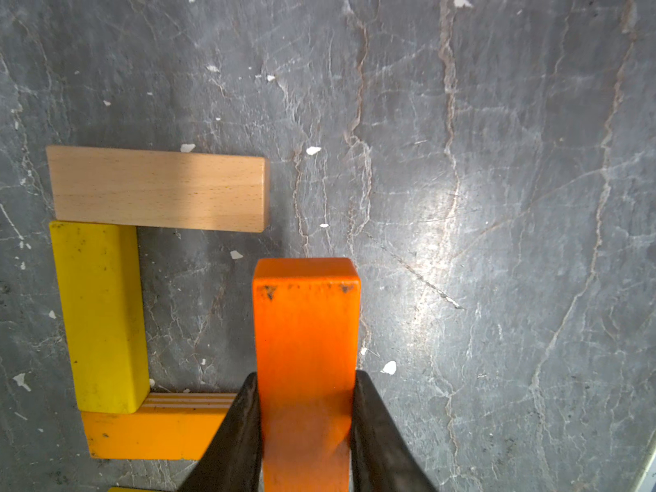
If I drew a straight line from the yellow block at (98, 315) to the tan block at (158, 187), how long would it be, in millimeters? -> About 63 millimeters, straight-line.
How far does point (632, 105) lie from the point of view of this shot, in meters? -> Maybe 0.122 meters.
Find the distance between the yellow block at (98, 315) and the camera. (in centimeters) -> Depth: 11.8 centimeters.
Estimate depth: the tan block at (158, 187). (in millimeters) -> Roughly 106 millimeters.
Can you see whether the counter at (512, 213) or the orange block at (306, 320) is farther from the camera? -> The counter, by depth.
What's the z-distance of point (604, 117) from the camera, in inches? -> 4.8 inches or so.
